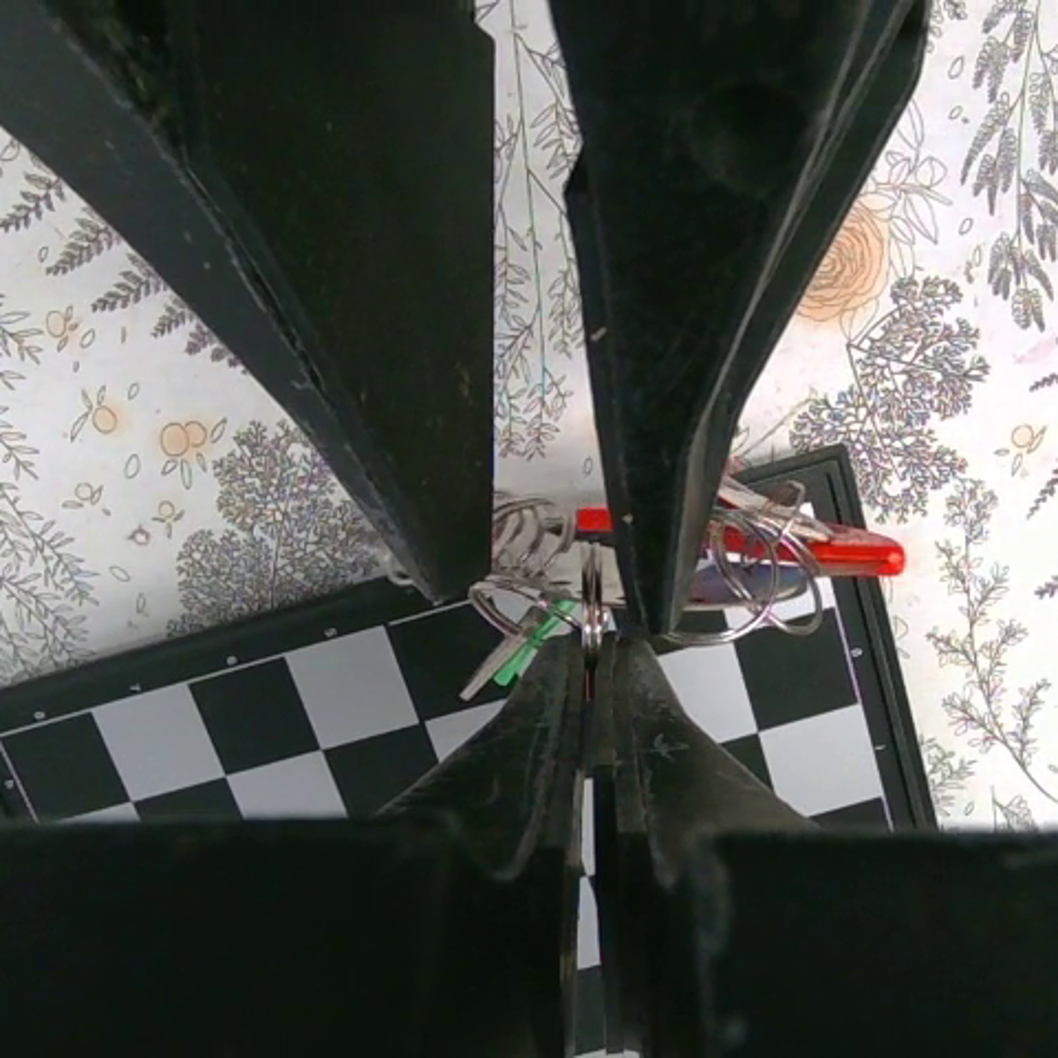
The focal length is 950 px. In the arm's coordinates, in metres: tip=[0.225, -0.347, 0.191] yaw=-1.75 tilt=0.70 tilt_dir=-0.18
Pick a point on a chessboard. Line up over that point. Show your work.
Chessboard: pixel (285, 715)
Spot straight below the gripper: (611, 502)
Offset right in the image ~ -0.110 m
Offset up in the image ~ -0.070 m
Image right, in the arm's axes = (cos(yaw), sin(yaw)) = (cos(-1.75), sin(-1.75)) = (-0.178, -0.984)
Image up, in the arm's axes = (-sin(yaw), cos(yaw)) = (0.984, -0.178)
Move = offset right * image right + offset up * image up = -0.110 * (-0.178, -0.984) + (-0.070) * (0.984, -0.178) = (-0.049, 0.121) m
Target = tip + move = (0.225, -0.347) + (-0.049, 0.121) = (0.176, -0.226) m
Distance to move = sqrt((-0.049)**2 + 0.121**2) = 0.131 m
Already lined up (within 0.02 m)? 0.131 >= 0.02, so no
